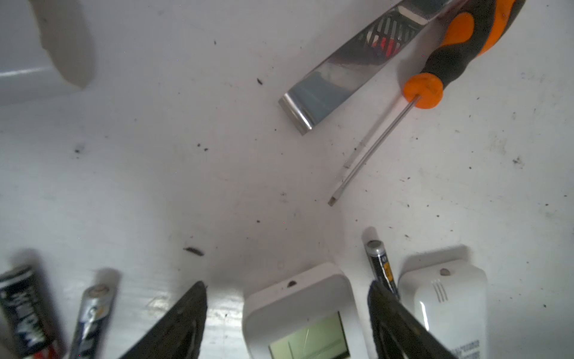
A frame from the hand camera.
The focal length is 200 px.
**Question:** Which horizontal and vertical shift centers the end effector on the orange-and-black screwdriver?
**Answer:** 0.101m right / 0.107m up

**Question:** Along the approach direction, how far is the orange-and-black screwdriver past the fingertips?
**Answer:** 0.061m

